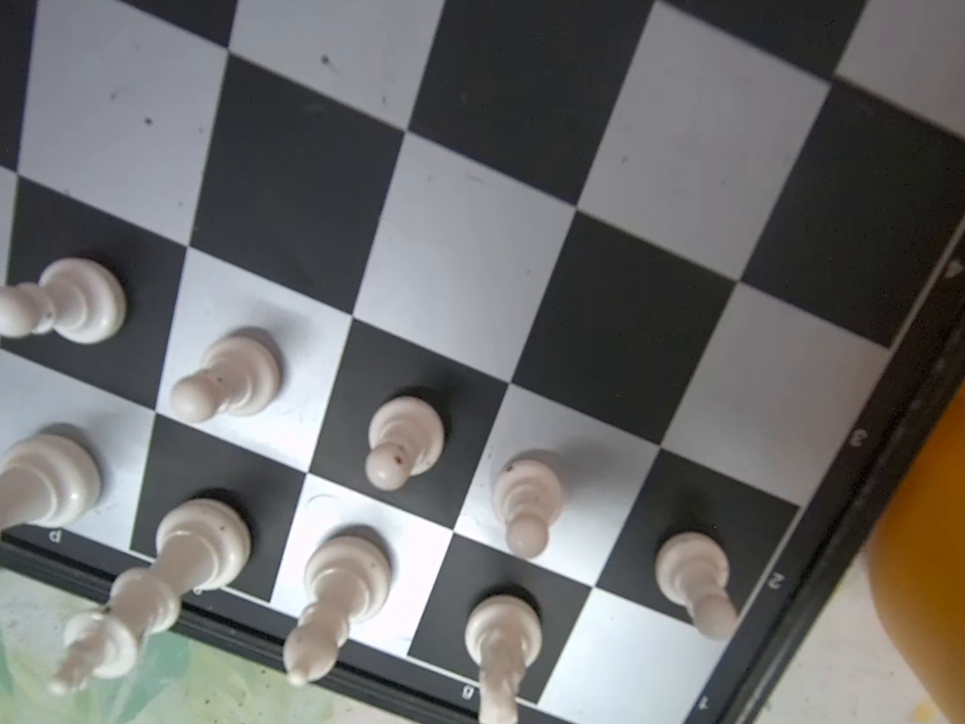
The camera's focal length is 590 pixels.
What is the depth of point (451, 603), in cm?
14.3
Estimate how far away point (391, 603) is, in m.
0.14
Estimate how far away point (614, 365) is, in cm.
12.5
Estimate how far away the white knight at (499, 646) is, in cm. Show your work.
Physical span ~ 2.8 cm
Edges: (478, 715), (516, 596)
Span in pixels = sqrt((516 - 478)**2 + (715 - 596)**2) = 125 px
Distance from the camera = focal length * physical span / span in pixels = 590 * 2.8 / 125 = 13.2 cm
